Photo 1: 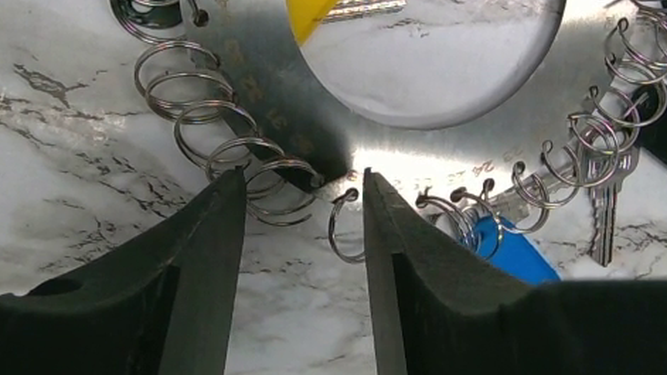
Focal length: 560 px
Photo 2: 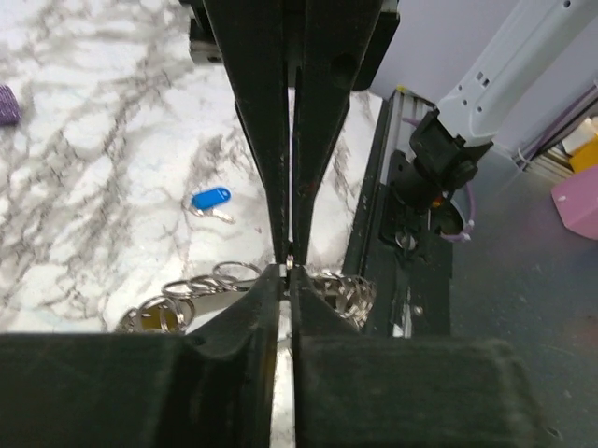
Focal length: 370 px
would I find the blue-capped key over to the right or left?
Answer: Left
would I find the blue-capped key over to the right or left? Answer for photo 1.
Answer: Right
